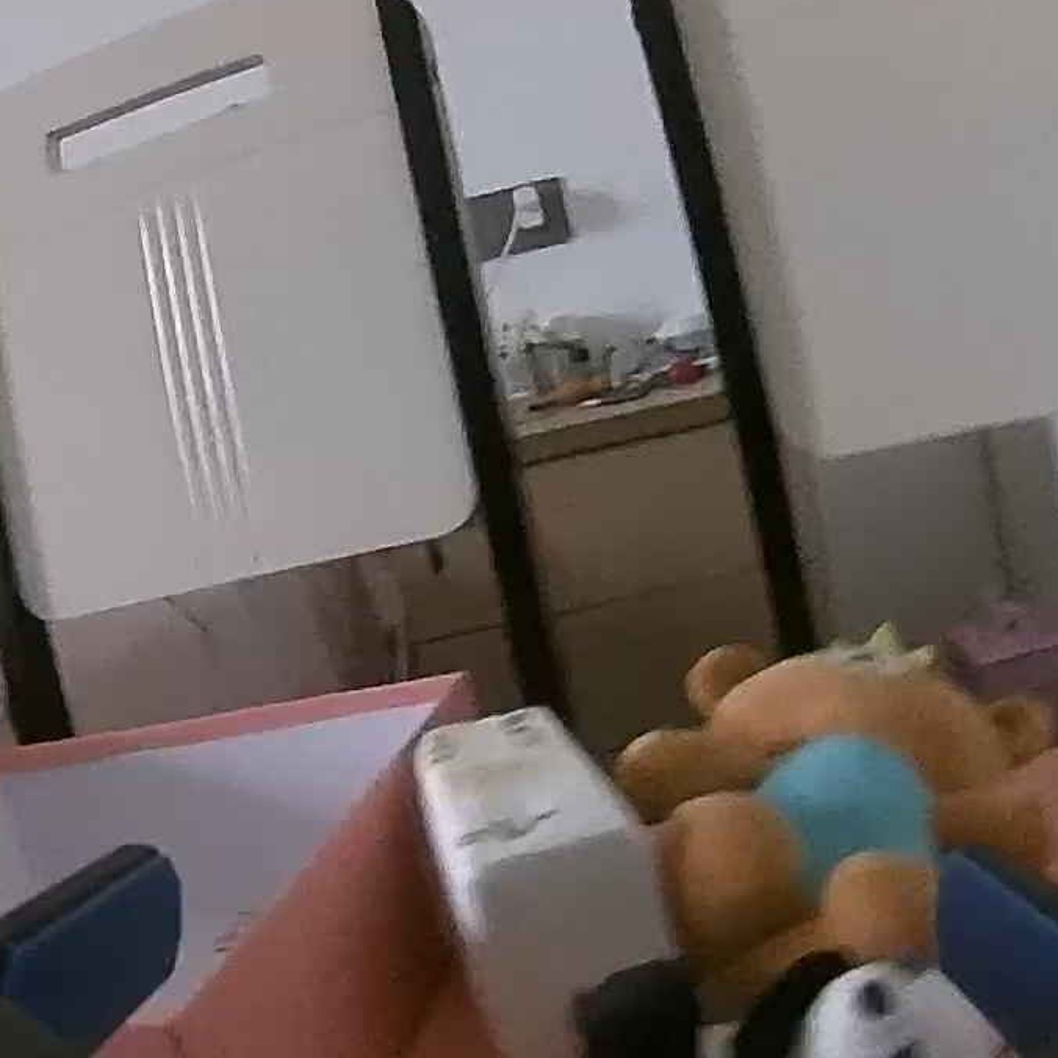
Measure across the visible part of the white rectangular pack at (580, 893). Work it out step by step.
Physical size ~ 6.1 cm
Edge pixels: (450, 926), (656, 874)
Apparent size = sqrt((656 - 450)**2 + (926 - 874)**2) = 212 px
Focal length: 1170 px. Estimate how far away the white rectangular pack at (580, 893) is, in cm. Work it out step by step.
Distance = focal length * physical size / apparent size = 1170 * 6.1 / 212 = 33.7 cm
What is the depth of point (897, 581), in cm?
148.0
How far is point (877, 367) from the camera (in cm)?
57.4
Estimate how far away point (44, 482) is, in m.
0.653
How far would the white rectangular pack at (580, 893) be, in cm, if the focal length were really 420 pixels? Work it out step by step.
Distance = focal length * physical size / apparent size = 420 * 6.1 / 212 = 12.1 cm
